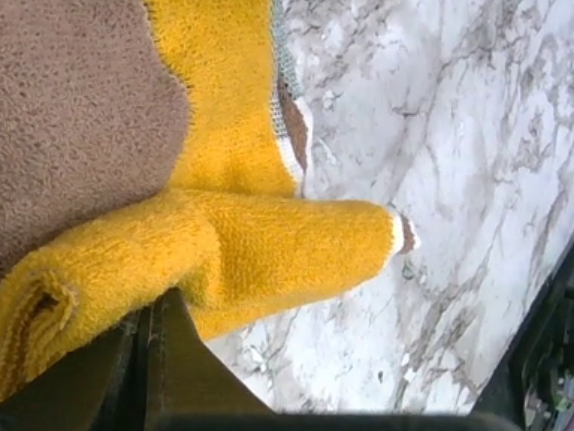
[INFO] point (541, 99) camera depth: 456 mm.
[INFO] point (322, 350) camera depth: 240 mm.
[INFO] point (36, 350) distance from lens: 97 mm.
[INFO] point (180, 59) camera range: 142 mm.
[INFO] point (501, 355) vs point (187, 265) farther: Point (501, 355).
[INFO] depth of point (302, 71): 214 mm.
